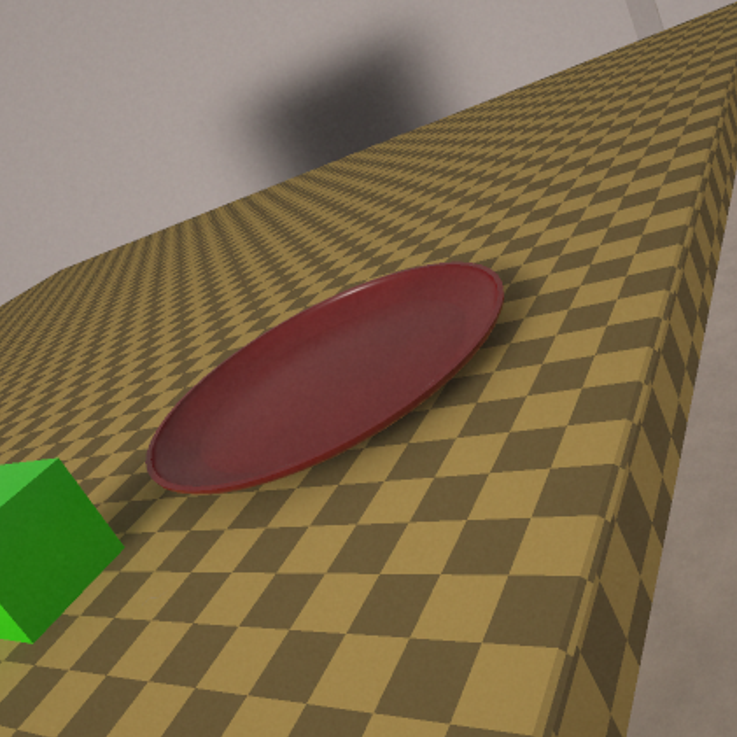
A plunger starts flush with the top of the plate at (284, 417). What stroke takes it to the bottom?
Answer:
8mm
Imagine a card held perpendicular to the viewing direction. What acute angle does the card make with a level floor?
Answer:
68°
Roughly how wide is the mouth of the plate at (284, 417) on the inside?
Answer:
137mm
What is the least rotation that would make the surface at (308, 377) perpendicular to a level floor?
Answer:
90°
